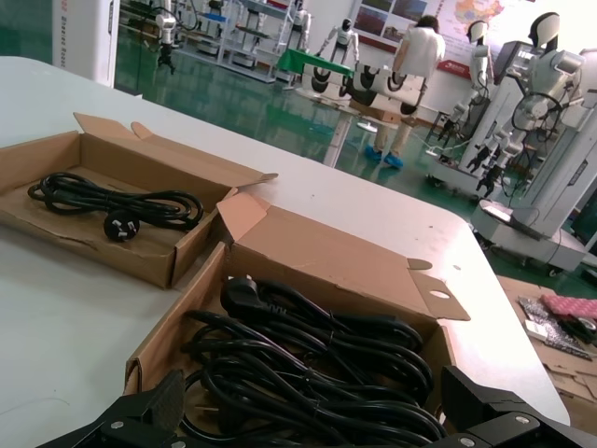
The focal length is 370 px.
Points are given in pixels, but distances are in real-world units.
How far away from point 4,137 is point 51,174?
0.14 m

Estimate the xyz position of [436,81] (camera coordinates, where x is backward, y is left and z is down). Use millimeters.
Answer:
(-4564, -1710, -1812)

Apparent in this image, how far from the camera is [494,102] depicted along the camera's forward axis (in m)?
2.62

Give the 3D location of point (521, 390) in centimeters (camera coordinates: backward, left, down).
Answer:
(-38.8, -23.8, 17.7)

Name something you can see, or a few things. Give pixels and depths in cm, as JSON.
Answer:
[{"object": "wall posters", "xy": [392, 20], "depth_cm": 444.8}]

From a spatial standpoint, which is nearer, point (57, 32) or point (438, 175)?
point (57, 32)

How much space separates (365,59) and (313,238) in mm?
4738

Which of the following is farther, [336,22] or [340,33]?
[336,22]

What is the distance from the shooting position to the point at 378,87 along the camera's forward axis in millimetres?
1638

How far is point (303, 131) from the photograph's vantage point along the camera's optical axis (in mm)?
3794

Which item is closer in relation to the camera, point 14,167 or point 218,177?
point 14,167

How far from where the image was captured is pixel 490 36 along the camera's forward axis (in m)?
4.21

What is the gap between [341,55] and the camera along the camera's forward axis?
426.9 centimetres

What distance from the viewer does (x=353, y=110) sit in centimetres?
169.7

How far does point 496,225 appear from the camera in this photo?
198.8cm

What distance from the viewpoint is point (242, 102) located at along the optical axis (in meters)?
4.03

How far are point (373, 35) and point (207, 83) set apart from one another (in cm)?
215.6

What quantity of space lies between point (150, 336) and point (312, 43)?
4.94 meters
